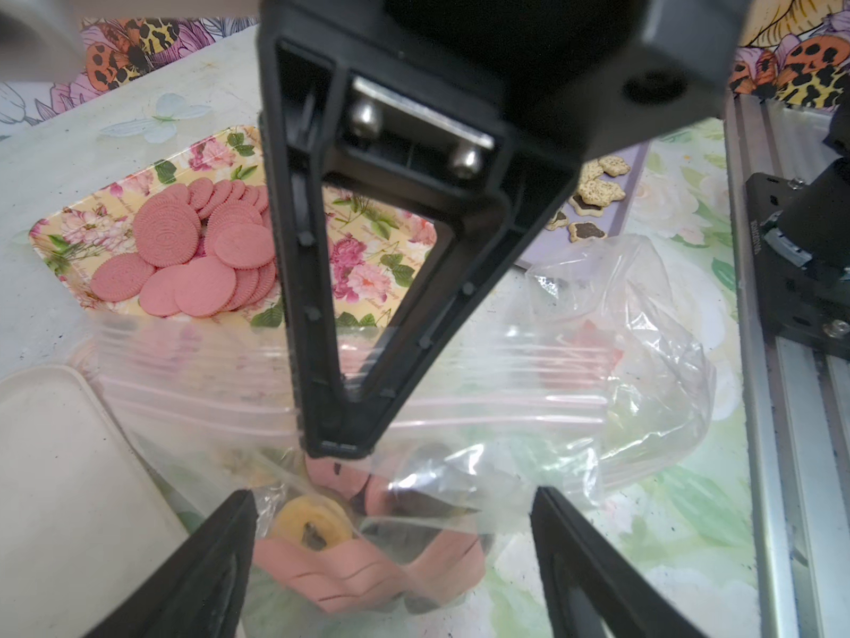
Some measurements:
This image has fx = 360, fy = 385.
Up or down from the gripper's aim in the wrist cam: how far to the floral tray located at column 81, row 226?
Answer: Around 0.4 in up, I think.
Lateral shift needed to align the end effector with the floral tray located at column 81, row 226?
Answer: It's 10.6 in left.
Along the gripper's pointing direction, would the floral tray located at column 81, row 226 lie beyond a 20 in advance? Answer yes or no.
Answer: No.
